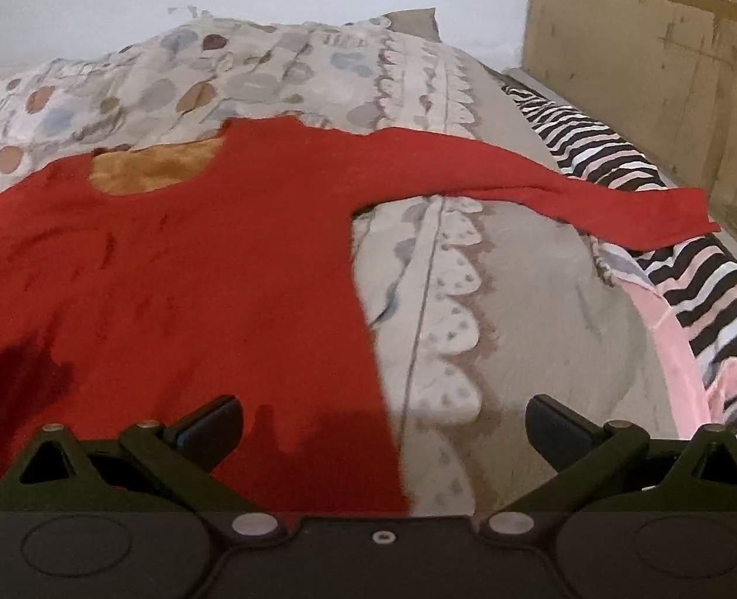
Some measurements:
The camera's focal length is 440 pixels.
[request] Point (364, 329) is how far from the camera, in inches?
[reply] Roughly 9.2 in from the viewpoint.
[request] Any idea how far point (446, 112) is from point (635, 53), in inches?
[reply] Estimated: 23.2 in.
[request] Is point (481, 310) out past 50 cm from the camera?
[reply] no
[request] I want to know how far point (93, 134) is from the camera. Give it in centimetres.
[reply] It's 48.1 cm away.
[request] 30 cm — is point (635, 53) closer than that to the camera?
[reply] no
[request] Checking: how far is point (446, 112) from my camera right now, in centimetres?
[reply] I'd say 49.6 cm.
